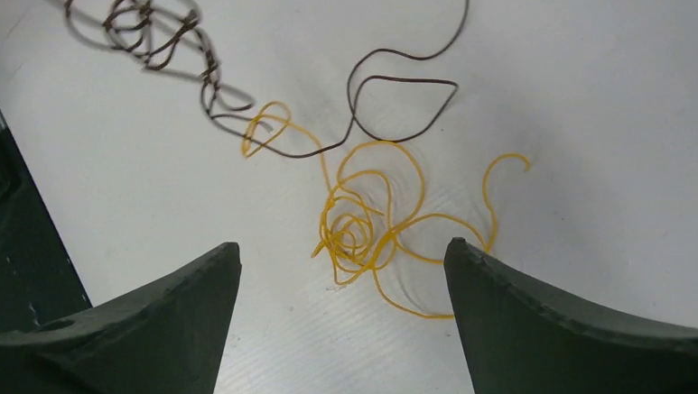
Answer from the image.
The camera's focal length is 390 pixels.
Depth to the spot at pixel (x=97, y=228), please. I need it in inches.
13.7 in
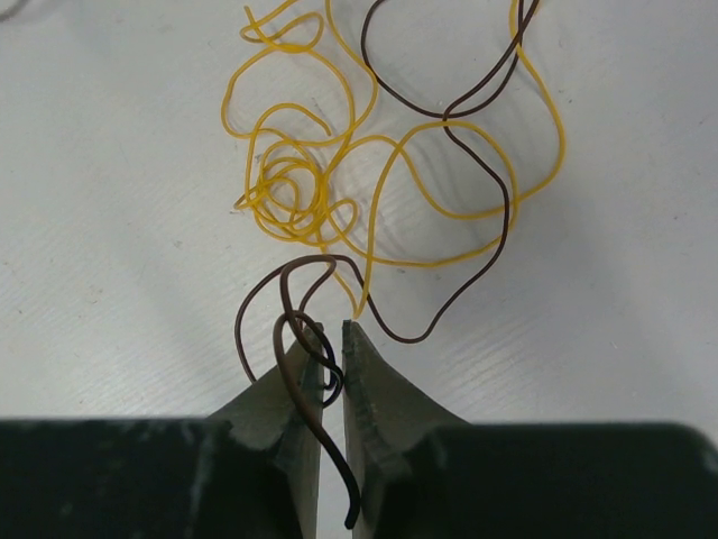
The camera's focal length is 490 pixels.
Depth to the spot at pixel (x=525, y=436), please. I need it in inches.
1.3 in
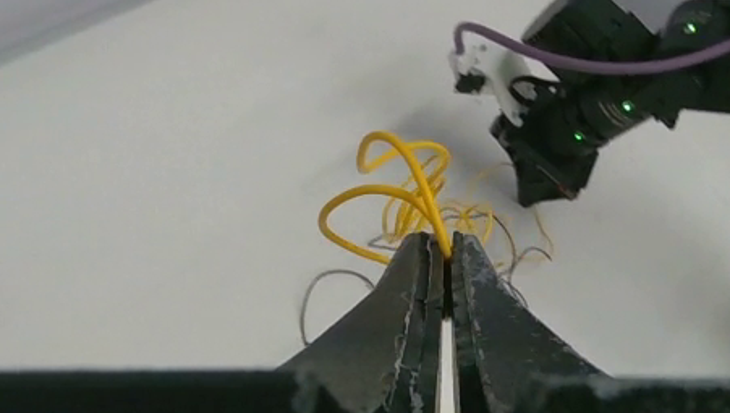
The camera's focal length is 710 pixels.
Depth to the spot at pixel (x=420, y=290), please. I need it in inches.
4.1 in
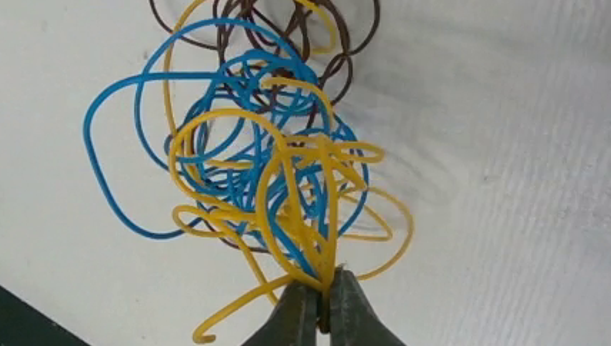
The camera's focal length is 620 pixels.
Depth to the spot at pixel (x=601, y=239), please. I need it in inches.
8.5 in
